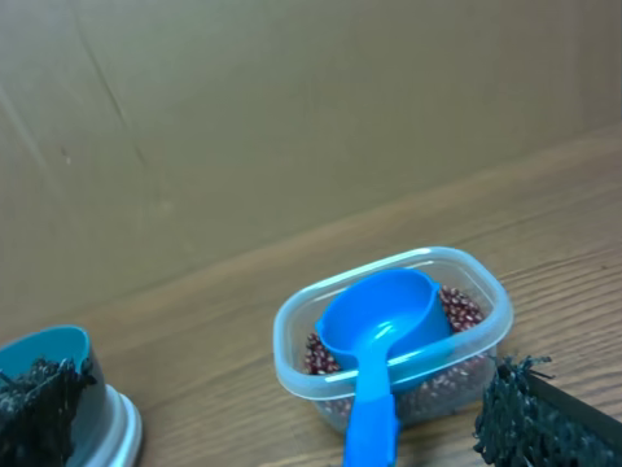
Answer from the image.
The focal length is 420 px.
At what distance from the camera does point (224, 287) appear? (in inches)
22.1
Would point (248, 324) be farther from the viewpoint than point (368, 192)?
No
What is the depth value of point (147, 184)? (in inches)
23.3
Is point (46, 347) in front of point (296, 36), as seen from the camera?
Yes
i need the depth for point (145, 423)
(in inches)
14.9
